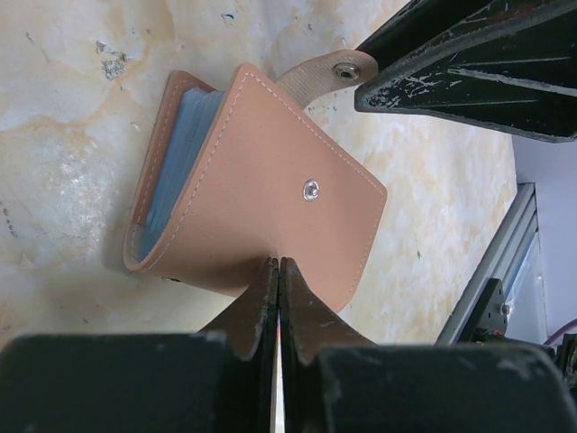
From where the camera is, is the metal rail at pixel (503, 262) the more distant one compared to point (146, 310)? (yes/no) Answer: yes
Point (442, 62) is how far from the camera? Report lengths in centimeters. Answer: 13.0 cm
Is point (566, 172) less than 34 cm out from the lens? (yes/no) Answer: no
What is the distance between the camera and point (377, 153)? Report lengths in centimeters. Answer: 25.0 cm
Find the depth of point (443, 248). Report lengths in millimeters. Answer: 332 mm
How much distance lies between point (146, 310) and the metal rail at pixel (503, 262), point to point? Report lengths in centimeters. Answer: 44.2 cm
